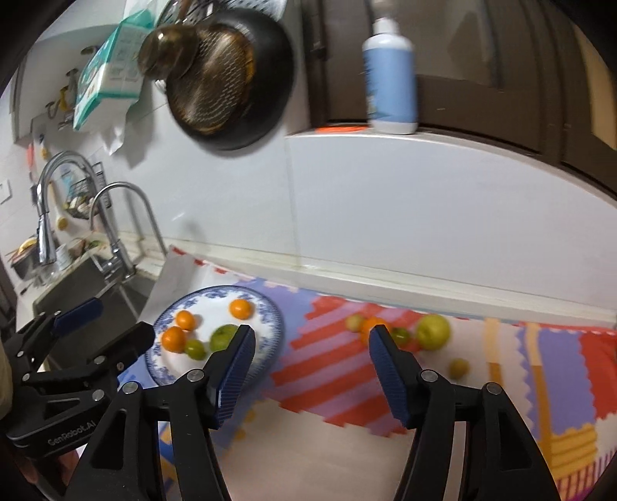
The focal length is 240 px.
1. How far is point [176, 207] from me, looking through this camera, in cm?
42.7cm
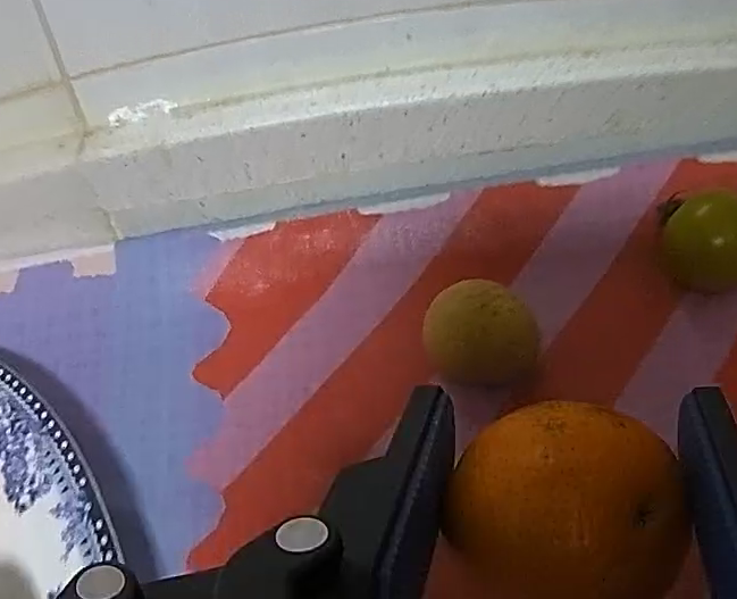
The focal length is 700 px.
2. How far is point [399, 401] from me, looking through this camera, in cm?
17.3cm
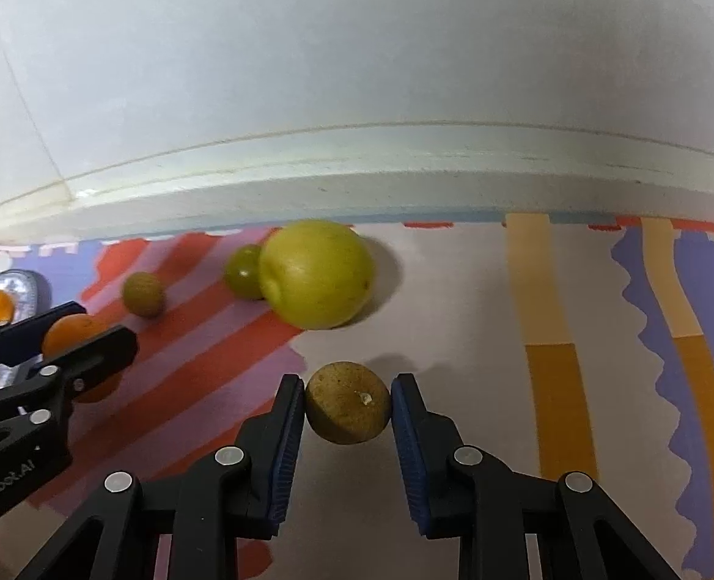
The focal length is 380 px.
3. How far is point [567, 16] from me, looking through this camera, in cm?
11.7cm
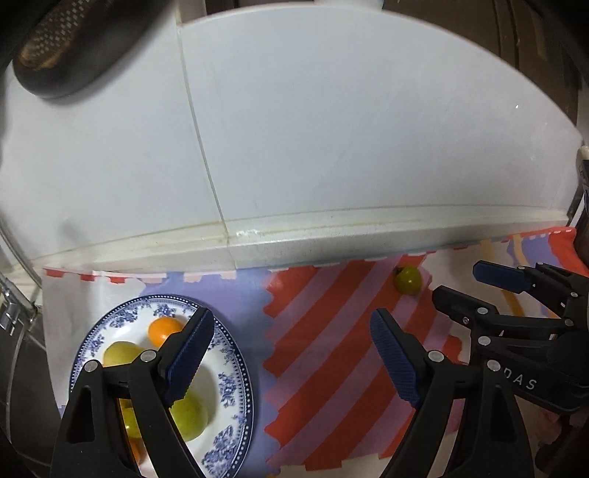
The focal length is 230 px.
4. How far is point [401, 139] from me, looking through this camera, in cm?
17.3cm
